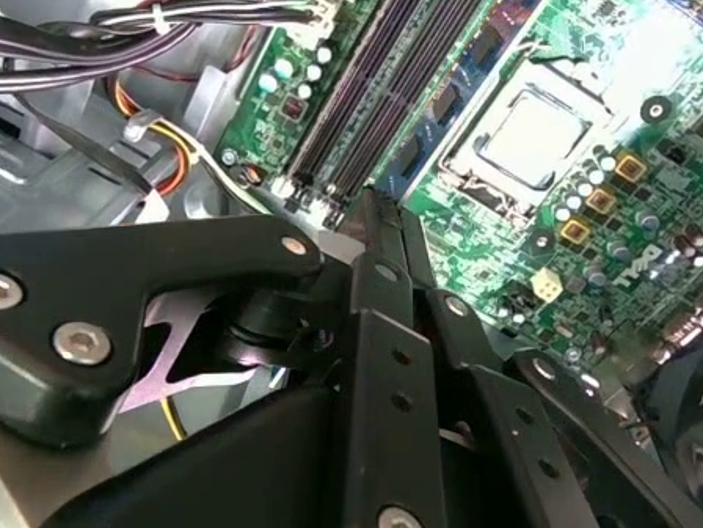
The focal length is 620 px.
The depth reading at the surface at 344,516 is 6.2 cm.
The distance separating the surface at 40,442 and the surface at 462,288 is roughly 26.6 cm.
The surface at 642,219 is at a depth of 28.4 cm.
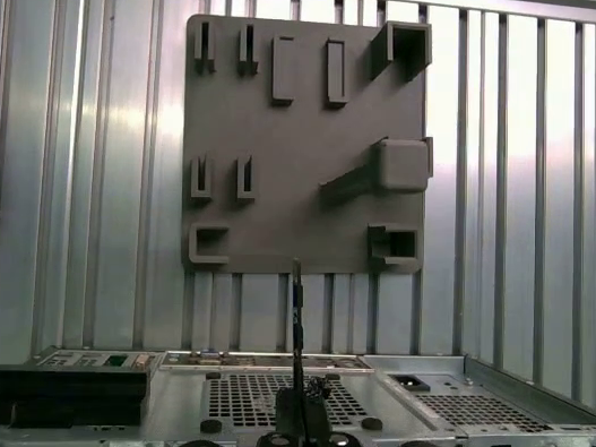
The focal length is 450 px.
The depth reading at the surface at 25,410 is 20.5 cm.
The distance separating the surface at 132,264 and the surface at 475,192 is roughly 30.8 cm.
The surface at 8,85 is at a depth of 34.8 cm.
